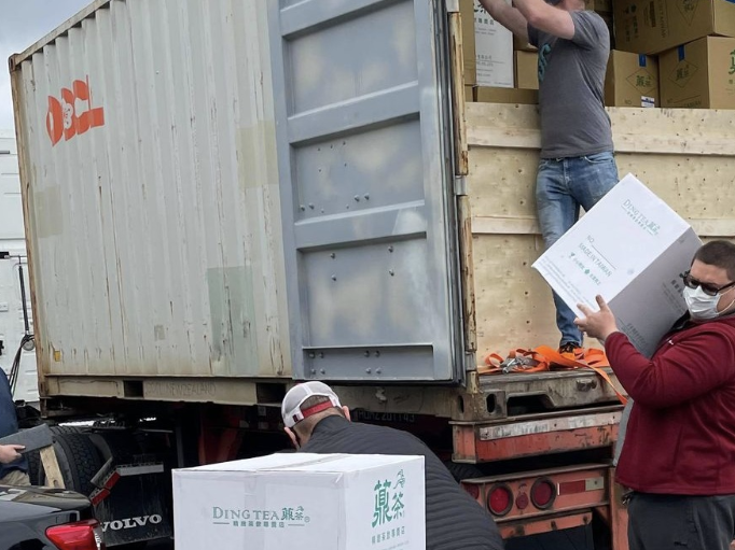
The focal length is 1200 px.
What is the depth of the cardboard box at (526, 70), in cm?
573.8
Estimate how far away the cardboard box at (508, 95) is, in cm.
539.5
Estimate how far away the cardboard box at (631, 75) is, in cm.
599.6
